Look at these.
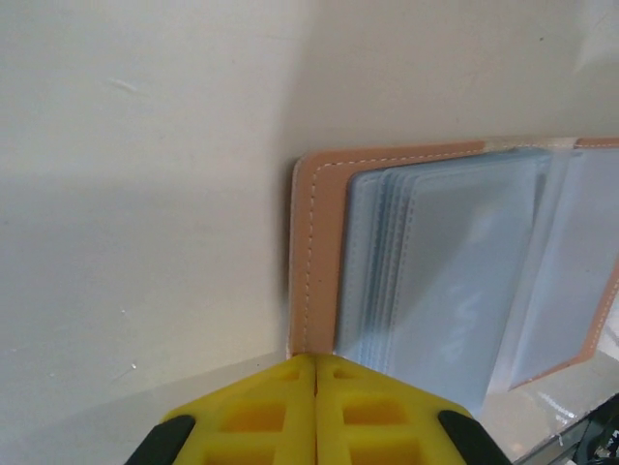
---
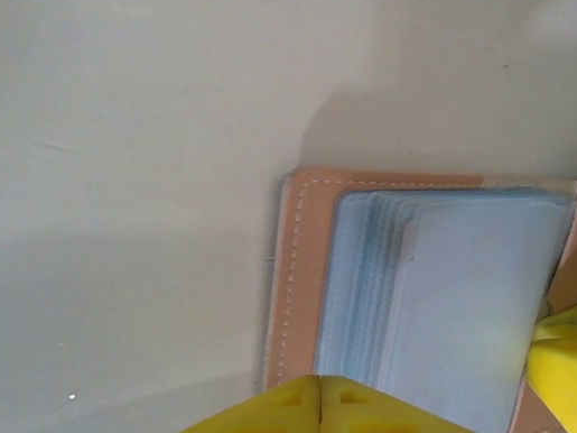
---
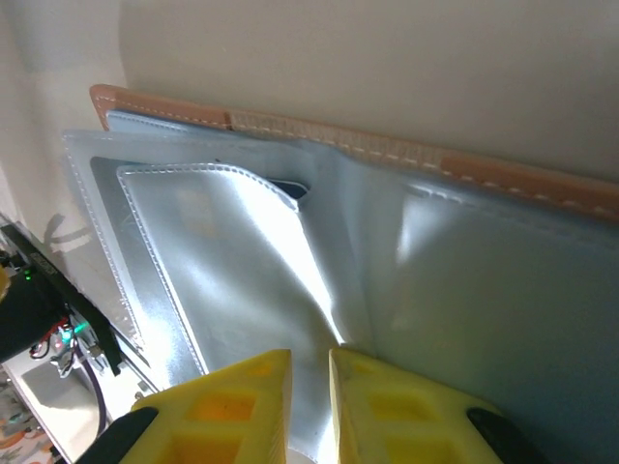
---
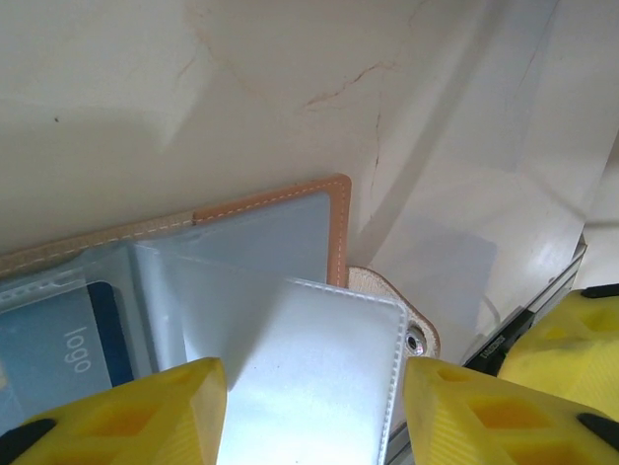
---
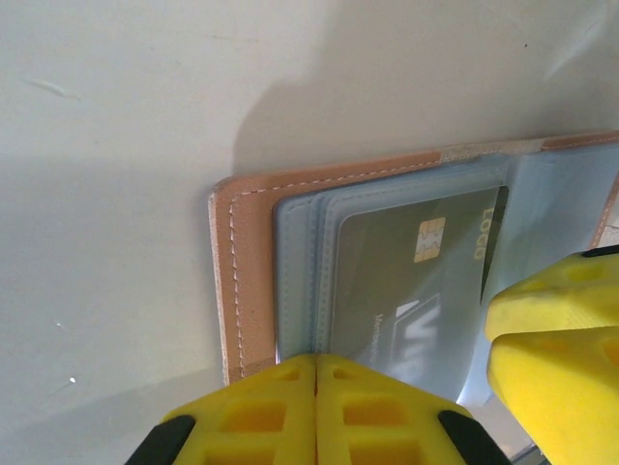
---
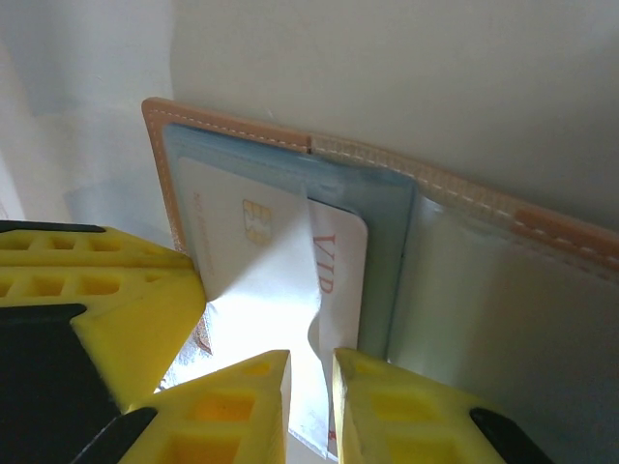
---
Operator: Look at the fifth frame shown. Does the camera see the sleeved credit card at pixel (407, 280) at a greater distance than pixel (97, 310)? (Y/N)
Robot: Y
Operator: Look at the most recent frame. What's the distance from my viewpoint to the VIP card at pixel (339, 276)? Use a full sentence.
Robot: The depth of the VIP card at pixel (339, 276) is 0.085 m.
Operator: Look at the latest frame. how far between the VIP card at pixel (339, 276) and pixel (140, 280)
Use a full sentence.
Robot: The actual distance between the VIP card at pixel (339, 276) and pixel (140, 280) is close to 0.058 m.
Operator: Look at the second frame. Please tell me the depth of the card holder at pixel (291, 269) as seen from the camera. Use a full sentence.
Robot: Measured from the camera, the card holder at pixel (291, 269) is 0.105 m away.
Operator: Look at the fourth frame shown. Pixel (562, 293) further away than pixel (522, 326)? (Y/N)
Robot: Y
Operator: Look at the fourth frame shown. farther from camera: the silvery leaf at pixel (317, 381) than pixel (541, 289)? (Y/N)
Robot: N
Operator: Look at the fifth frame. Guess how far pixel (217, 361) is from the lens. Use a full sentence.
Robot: The photo places pixel (217, 361) at a depth of 0.088 m.
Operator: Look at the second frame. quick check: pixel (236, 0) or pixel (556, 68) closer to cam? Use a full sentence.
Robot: Of pixel (236, 0) and pixel (556, 68), nearest the camera position is pixel (236, 0).
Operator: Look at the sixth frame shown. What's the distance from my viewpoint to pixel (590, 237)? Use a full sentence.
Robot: The distance between the lens and pixel (590, 237) is 0.057 m.
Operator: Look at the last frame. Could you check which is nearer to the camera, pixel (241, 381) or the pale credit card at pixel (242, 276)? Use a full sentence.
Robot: Weighing pixel (241, 381) against the pale credit card at pixel (242, 276) for camera distance, the nearer is pixel (241, 381).
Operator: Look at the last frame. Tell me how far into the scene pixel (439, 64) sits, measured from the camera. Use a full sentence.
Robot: The camera is separated from pixel (439, 64) by 0.061 m.
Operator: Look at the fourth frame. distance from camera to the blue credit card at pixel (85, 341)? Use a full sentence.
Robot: The depth of the blue credit card at pixel (85, 341) is 0.085 m.
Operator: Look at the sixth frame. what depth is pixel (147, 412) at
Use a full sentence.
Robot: The distance between the lens and pixel (147, 412) is 0.062 m.
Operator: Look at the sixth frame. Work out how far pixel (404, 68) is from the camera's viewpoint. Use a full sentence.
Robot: The camera is separated from pixel (404, 68) by 0.065 m.
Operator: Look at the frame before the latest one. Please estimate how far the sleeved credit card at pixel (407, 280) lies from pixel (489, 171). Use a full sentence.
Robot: distance from the sleeved credit card at pixel (407, 280) to pixel (489, 171) is roughly 0.036 m
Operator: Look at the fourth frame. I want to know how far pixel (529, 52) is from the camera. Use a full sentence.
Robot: Pixel (529, 52) lies at roughly 0.213 m from the camera.
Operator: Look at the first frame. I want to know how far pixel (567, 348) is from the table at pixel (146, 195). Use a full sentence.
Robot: Taking depth into account, pixel (567, 348) and the table at pixel (146, 195) are 0.188 m apart.
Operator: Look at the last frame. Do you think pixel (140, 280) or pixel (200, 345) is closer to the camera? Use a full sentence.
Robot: The nearer to the camera, of pixel (140, 280) and pixel (200, 345), is pixel (140, 280).
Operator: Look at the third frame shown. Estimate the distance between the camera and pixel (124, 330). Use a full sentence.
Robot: Pixel (124, 330) appears at a camera distance of 0.249 m.
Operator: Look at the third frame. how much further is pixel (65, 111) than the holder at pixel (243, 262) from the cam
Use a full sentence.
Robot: The range offset of pixel (65, 111) beyond the holder at pixel (243, 262) is 0.057 m.
